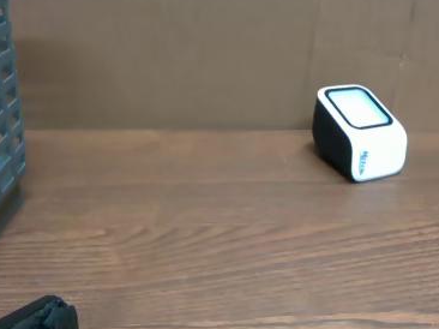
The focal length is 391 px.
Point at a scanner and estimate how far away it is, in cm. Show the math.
Location: (360, 133)
Endpoints: (312, 133), (406, 133)
Size in pixels = 406 - 312 = 94 px
Real size ~ 12.3 cm
Depth = focal length * real size / size in pixels = 391 * 12.3 / 94 = 51.2 cm
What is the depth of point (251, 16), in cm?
55.3
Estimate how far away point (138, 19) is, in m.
0.544
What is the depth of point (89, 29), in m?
0.545
